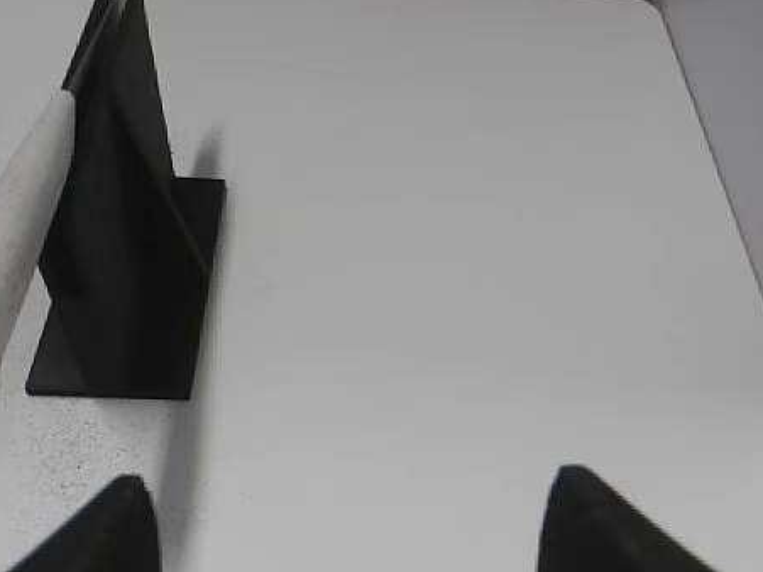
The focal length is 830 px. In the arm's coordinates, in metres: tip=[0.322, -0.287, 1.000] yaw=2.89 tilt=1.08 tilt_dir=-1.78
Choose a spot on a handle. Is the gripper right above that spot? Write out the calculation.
Handle: pixel (9, 246)
Spot straight below the gripper: below the image
Gap right in the image ≈ -0.109 m
Gap up in the image ≈ 0.136 m
Image right, in the arm's axes = (cos(yaw), sin(yaw)) = (cos(2.89), sin(2.89)) = (-0.969, 0.249)
Image up, in the arm's axes = (-sin(yaw), cos(yaw)) = (-0.249, -0.969)
Move = gap right × image right + gap up × image up = -0.109 × (-0.969, 0.249) + 0.136 × (-0.249, -0.969) = (0.072, -0.159) m
Target = tip + move = (0.322, -0.287) + (0.072, -0.159) = (0.394, -0.446) m
Length of the move = √(0.072² + (-0.159)²) = 0.175 m
Lined up (within 0.02 m)? 0.175 ≥ 0.02, so no
